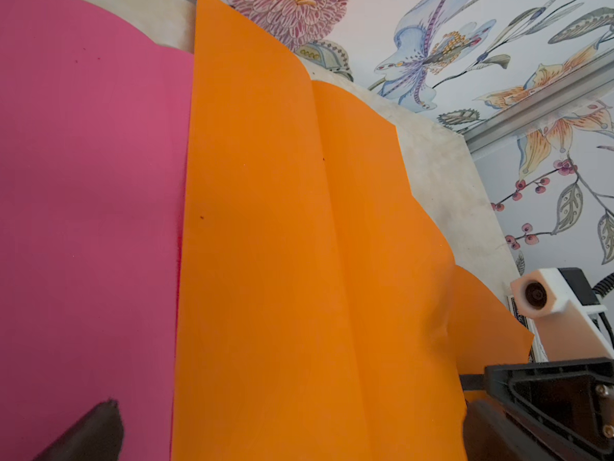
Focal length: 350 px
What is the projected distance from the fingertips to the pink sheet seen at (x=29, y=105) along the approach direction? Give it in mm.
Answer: roughly 68 mm
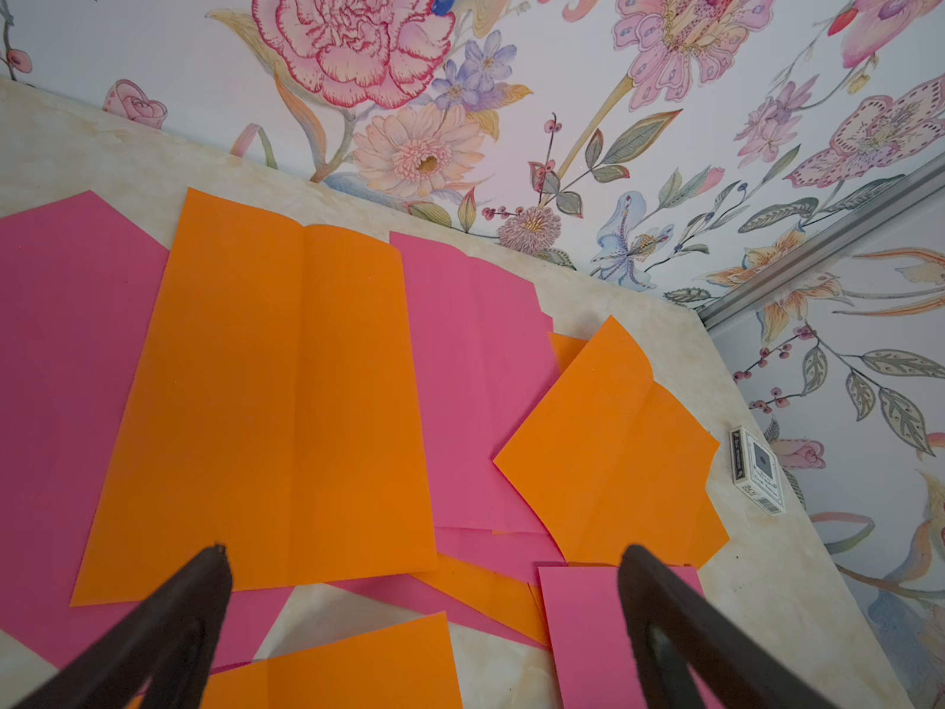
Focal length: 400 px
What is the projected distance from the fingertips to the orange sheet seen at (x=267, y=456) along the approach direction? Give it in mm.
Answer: roughly 150 mm
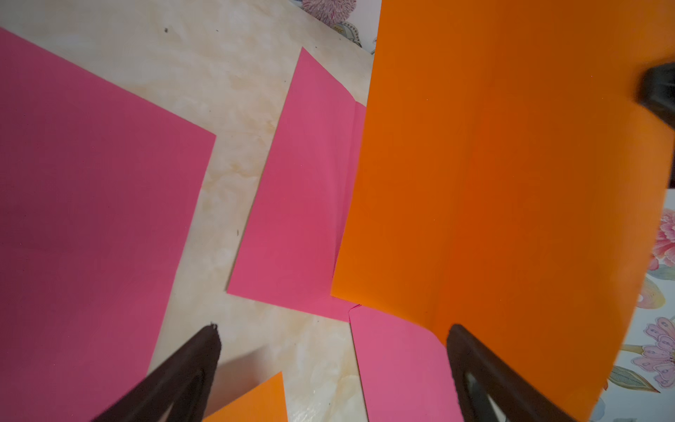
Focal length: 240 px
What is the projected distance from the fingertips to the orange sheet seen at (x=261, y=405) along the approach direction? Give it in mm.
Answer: roughly 21 mm
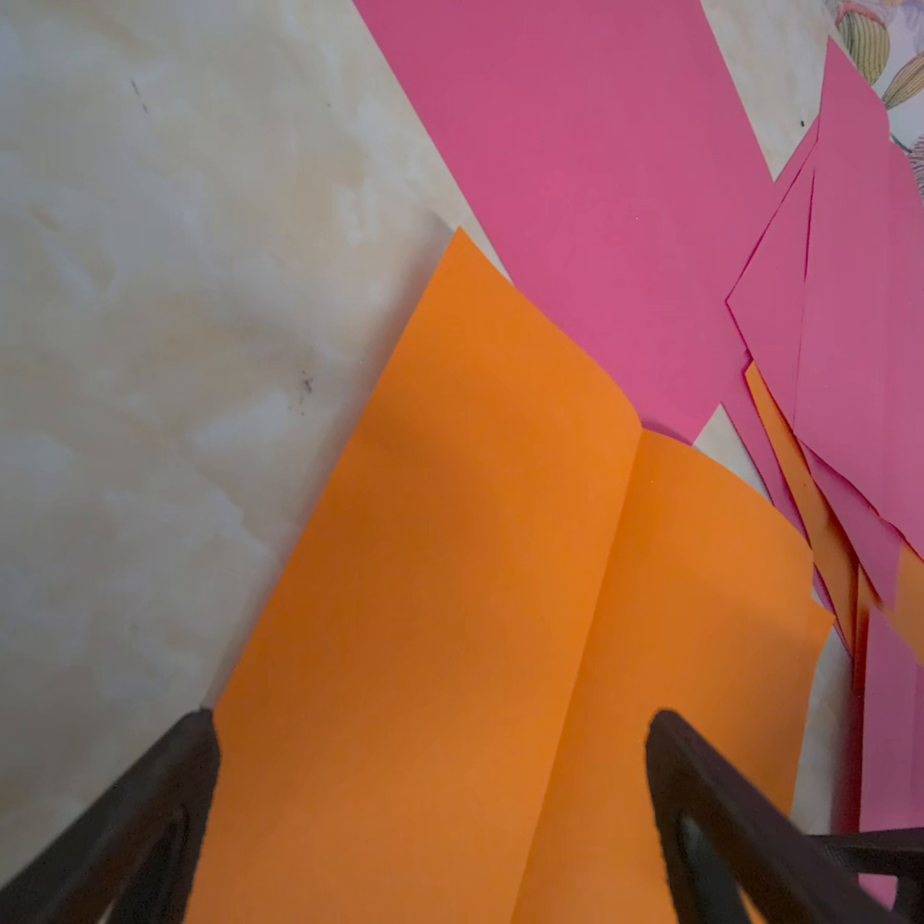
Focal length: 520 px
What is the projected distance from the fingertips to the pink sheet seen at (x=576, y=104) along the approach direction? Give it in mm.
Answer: roughly 168 mm
